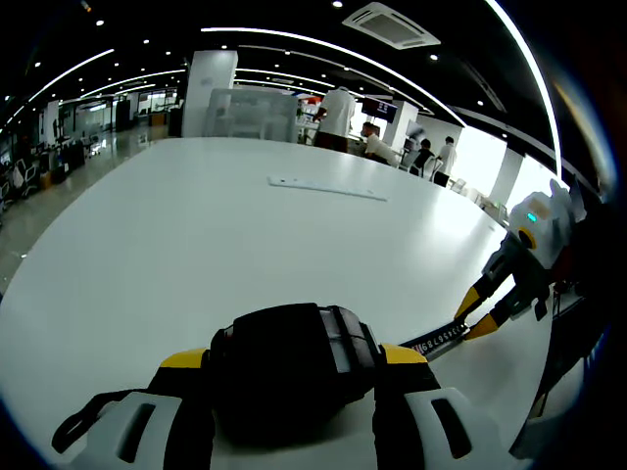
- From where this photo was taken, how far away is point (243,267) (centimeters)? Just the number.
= 20.8
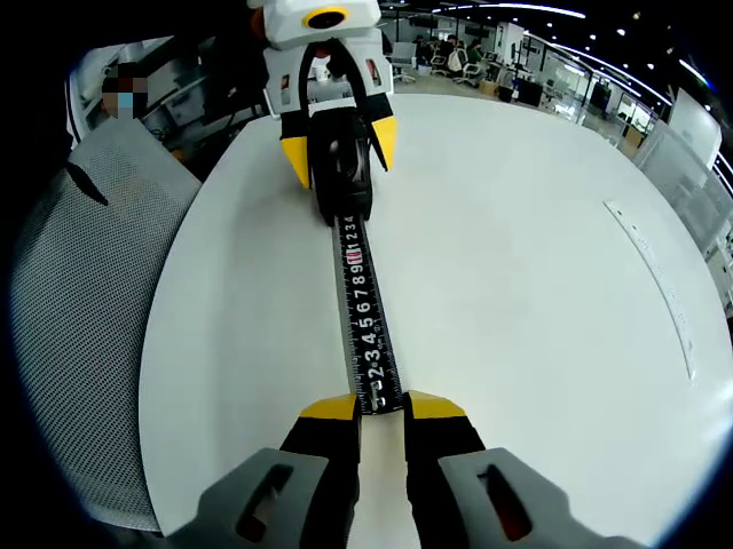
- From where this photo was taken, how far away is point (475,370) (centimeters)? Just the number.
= 13.2
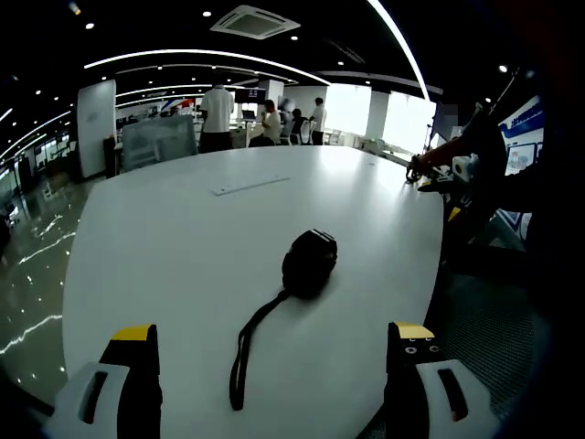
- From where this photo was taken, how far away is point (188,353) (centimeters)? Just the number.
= 18.2
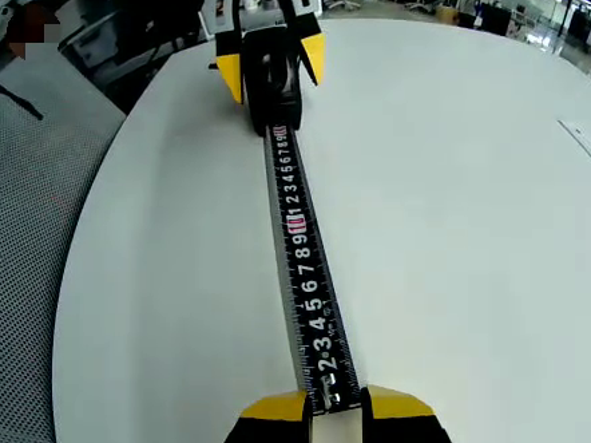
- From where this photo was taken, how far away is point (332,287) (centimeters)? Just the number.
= 13.8
